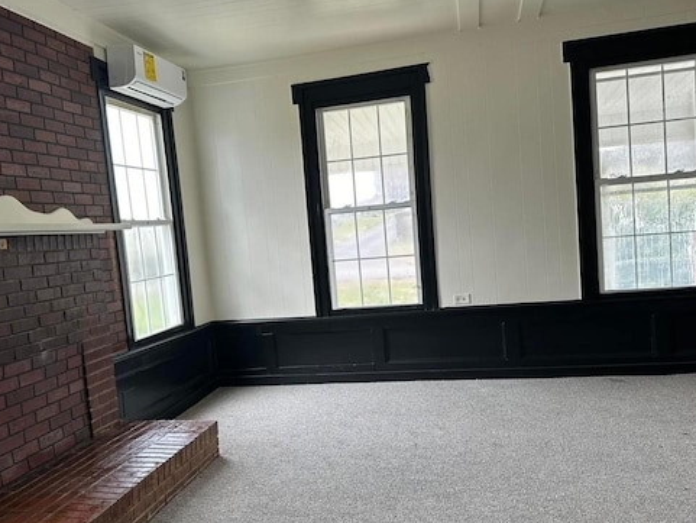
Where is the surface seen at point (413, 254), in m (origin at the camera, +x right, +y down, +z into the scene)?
(0.56, -0.06, 5.23)

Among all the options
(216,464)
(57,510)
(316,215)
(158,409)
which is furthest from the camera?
(316,215)

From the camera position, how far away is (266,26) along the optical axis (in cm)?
448

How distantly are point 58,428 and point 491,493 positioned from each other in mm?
2351

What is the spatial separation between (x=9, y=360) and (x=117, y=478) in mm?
815

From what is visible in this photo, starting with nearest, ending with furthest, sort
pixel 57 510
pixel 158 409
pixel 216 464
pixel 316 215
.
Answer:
pixel 57 510, pixel 216 464, pixel 158 409, pixel 316 215

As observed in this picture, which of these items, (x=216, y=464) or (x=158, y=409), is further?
(x=158, y=409)

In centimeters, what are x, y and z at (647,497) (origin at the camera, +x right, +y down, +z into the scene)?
(139, 109, 282)

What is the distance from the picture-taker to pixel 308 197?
17.3 feet

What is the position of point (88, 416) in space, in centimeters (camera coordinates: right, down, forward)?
(-156, 93, 355)

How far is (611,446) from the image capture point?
11.4 ft

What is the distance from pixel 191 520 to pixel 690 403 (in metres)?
3.33

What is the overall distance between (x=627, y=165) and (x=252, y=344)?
11.3ft

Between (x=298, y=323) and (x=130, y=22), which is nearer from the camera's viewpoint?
(x=130, y=22)

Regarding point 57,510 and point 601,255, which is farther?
point 601,255

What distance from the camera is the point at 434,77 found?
16.6 feet

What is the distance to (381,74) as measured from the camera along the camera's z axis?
5.09m

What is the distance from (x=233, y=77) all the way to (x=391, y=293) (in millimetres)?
2339

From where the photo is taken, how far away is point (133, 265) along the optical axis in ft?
14.3

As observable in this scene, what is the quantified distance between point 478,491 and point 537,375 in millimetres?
2243

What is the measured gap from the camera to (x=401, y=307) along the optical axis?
5.23 meters

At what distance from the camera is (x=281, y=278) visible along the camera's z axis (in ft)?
17.7

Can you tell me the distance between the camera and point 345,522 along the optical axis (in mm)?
2769
